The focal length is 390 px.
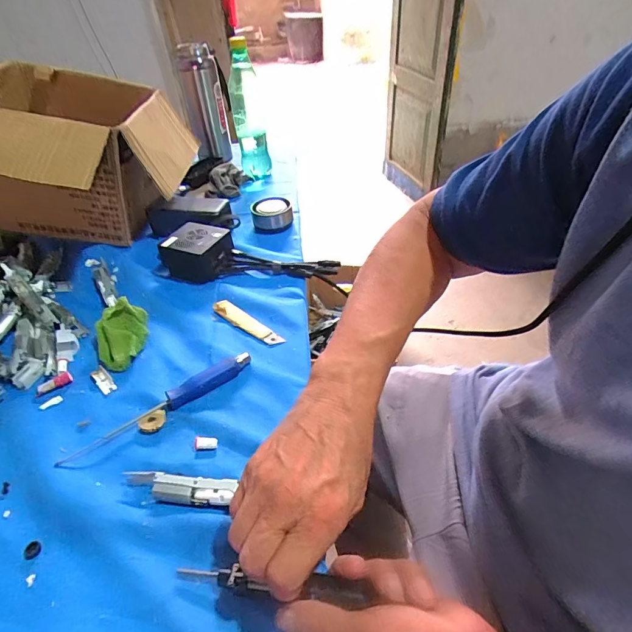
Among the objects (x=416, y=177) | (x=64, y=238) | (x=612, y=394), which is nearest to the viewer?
(x=612, y=394)

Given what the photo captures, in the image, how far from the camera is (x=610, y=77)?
225 millimetres

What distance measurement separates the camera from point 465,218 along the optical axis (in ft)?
1.067

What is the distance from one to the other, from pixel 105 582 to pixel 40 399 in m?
0.210

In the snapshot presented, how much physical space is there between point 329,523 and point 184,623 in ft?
0.421

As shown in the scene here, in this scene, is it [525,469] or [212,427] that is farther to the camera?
[212,427]

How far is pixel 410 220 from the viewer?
0.382 meters

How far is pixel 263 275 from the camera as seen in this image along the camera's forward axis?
54.4cm

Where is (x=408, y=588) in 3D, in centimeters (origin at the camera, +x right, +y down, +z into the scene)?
(5.9, 17.2, 24.6)

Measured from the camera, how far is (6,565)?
11.30 inches

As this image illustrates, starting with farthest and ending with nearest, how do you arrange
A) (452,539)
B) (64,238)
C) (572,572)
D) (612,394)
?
(64,238) → (452,539) → (572,572) → (612,394)

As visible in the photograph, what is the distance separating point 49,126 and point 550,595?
0.679 m

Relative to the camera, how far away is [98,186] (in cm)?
55.0

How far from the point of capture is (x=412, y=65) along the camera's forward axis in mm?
1693

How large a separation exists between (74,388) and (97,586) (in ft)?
0.671

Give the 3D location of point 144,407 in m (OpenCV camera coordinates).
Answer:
(-0.170, 0.091, 0.387)

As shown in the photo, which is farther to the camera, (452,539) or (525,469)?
(452,539)

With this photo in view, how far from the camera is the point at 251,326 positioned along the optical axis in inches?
18.37

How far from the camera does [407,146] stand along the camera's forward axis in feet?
6.102

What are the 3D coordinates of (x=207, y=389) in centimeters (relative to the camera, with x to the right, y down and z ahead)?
(-10.9, 7.5, 39.5)

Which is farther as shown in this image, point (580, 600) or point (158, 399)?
point (158, 399)

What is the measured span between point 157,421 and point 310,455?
0.186m

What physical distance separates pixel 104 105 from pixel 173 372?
1.881 ft
